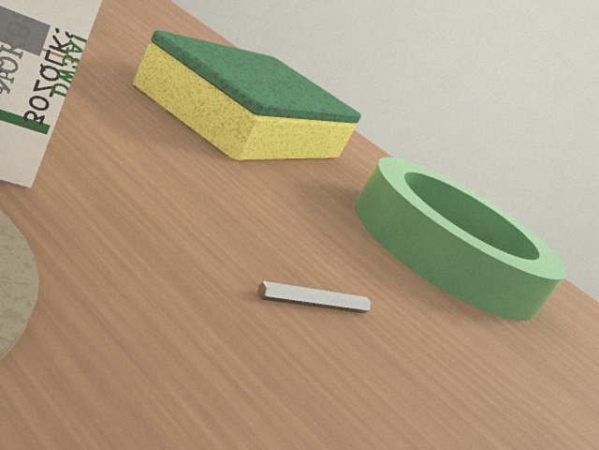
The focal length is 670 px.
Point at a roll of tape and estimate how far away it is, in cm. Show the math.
Position in the image: (454, 248)
Edge pixels: (365, 185), (549, 296)
Span in pixels = √((549 − 365)² + (296 − 185)²) = 215 px
Real span ≈ 9.9 cm
Depth = focal length × real span ÷ span in pixels = 670 × 9.9 ÷ 215 = 30.9 cm
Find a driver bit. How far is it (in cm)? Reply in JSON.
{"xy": [313, 297], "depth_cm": 21.7}
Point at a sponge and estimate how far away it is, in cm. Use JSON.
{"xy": [243, 100], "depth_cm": 29.5}
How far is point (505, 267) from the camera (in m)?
0.285
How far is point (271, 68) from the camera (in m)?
0.373
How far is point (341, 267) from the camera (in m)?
0.260
